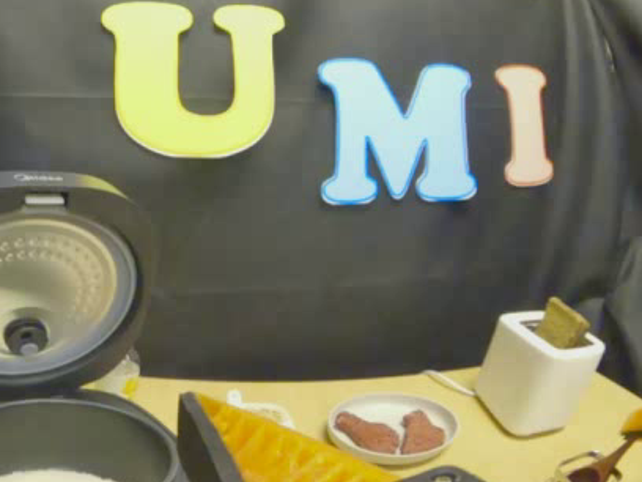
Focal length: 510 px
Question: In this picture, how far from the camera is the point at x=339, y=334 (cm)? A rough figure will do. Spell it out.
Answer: one hundred six centimetres

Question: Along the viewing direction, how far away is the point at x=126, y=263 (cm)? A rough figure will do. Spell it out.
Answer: forty-five centimetres

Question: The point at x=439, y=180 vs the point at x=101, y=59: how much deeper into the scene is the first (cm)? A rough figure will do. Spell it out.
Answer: twenty-nine centimetres

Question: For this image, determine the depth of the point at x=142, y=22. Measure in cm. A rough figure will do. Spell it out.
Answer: eighty-one centimetres

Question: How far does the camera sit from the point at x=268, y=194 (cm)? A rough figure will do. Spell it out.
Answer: ninety-six centimetres

